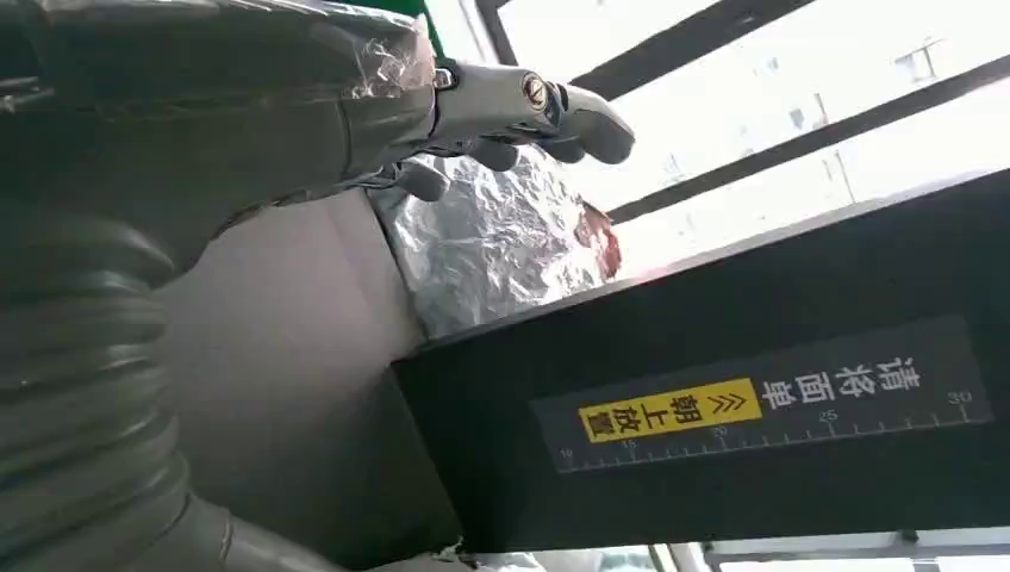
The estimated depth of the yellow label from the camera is 239 mm.
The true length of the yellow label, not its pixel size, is 85 mm.
